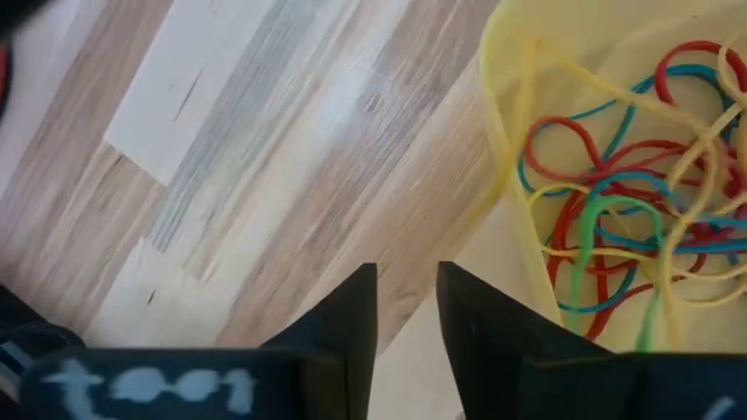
Quick one: gripper-relative move to the yellow translucent bin @ (x=615, y=35), all three components?

8.4cm right / 7.1cm up / 6.6cm forward

